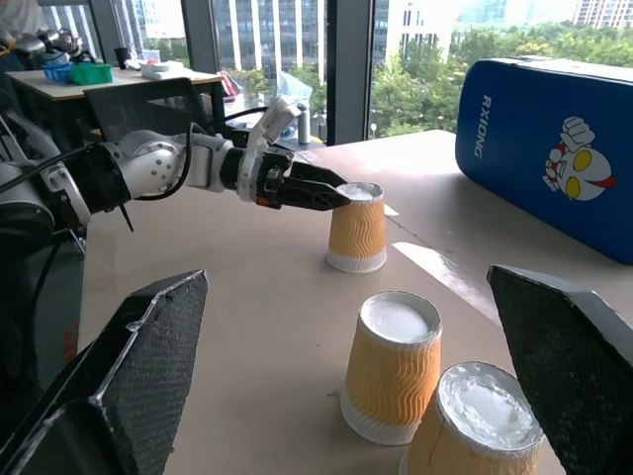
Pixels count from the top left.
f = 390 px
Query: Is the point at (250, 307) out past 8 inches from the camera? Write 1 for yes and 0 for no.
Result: 1
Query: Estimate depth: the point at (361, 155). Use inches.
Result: Estimated at 30.2 inches.
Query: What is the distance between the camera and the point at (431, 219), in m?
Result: Estimated at 0.534 metres.
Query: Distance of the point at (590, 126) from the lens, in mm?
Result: It's roughly 433 millimetres from the lens.
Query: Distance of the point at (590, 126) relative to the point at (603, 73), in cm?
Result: That's roughly 6.0 centimetres.
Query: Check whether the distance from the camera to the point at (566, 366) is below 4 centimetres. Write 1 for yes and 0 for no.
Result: 0
